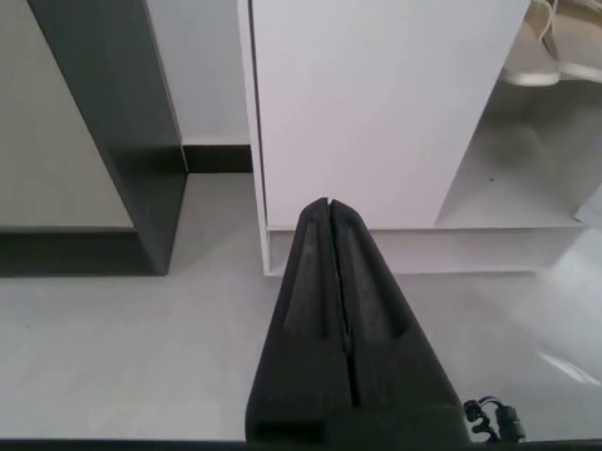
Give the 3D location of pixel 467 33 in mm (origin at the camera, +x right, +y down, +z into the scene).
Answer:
(170, -197, 423)

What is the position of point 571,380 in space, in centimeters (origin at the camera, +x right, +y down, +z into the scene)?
(44.8, 25.7, 67.7)

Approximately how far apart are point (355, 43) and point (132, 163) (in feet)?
1.238

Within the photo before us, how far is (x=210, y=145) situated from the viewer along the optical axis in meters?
0.903

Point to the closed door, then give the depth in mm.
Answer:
(373, 100), 483 mm

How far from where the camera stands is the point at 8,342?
2.254 feet

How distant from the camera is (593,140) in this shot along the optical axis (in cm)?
64.1

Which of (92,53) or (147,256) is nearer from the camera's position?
(92,53)

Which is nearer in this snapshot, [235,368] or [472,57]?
[472,57]

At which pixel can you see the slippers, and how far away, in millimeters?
(567, 38), 549 millimeters

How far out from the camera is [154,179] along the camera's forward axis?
0.715m

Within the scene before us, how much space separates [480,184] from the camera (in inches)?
28.50

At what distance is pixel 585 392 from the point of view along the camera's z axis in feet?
2.186

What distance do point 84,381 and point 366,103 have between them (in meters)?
0.602

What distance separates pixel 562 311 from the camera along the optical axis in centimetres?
75.4

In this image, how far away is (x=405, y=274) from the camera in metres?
0.789

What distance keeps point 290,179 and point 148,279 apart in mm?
374

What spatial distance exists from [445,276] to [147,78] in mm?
647
